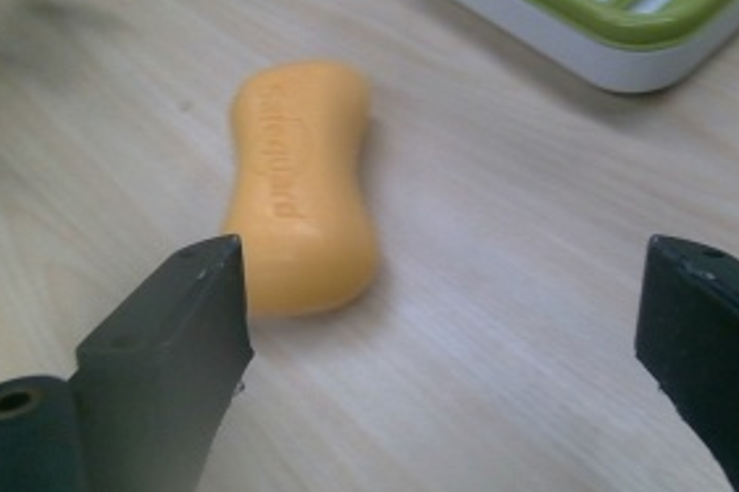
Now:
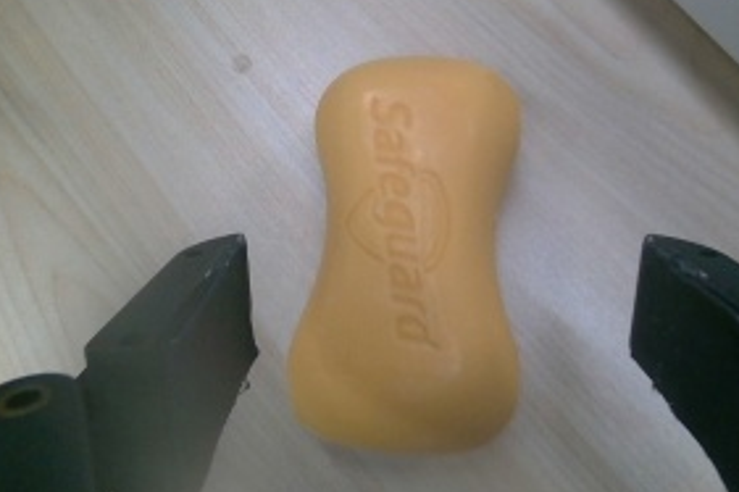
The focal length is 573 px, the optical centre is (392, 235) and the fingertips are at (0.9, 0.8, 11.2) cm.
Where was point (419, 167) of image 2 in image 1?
[289, 117]
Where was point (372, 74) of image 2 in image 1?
[260, 76]
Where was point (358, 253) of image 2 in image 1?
[250, 175]
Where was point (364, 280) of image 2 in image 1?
[253, 188]
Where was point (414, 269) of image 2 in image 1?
[287, 176]
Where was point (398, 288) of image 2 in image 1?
[276, 188]
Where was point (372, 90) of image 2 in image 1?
[259, 82]
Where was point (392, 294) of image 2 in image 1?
[272, 192]
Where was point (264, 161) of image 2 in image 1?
[202, 163]
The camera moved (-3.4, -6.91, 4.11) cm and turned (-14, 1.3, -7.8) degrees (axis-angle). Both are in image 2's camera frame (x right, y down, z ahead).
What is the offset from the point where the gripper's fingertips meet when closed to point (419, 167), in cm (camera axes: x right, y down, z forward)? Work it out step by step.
Same point in image 1: (289, 117)
Lens distortion: small
Corrected for the turn = (289, 117) rotated by (14, -1.3, 7.8) degrees = (294, -56)
Shift in y = -56 − 167 = -223 px
Pixels from centre = -56 − 235 = -291 px
Depth = (focal length × move down − pixels from centre × move ahead) / shift = (573 × (-6.91) − (-291) × 4.11) / (-223) = (-3959.43 − (-1196.01)) / (-223) = -2763.42 / (-223) = 12.4 cm
Right of the camera = (x − centre x) × depth / focal length = (419 − 392) × 12.4 / 573 = 0.6 cm
Down from the camera = (y − centre y) × depth / focal length = (167 − 235) × 12.4 / 573 = -1.5 cm
Offset = (right, down, depth) − fingertips = (0.6, -1.5, 12.4) − (0.9, 0.8, 11.2) = (-0.3, -2.3, 1.2) cm
If I closed now, would that point be between the fingertips? no
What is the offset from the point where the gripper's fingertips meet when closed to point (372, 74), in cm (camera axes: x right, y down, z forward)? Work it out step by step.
Same point in image 1: (260, 76)
Lens distortion: small
Corrected for the turn = (260, 76) rotated by (14, -1.3, 7.8) degrees = (266, -111)
Shift in y = -111 − 74 = -185 px
Pixels from centre = -111 − 235 = -346 px
Depth = (focal length × move down − pixels from centre × move ahead) / shift = (573 × (-6.91) − (-346) × 4.11) / (-185) = (-3959.43 − (-1422.06)) / (-185) = -2537.37 / (-185) = 13.7 cm
Right of the camera = (x − centre x) × depth / focal length = (372 − 392) × 13.7 / 573 = -0.5 cm
Down from the camera = (y − centre y) × depth / focal length = (74 − 235) × 13.7 / 573 = -3.8 cm
Offset = (right, down, depth) − fingertips = (-0.5, -3.8, 13.7) − (0.9, 0.8, 11.2) = (-1.4, -4.6, 2.5) cm
If I closed now, would that point be between the fingertips? no
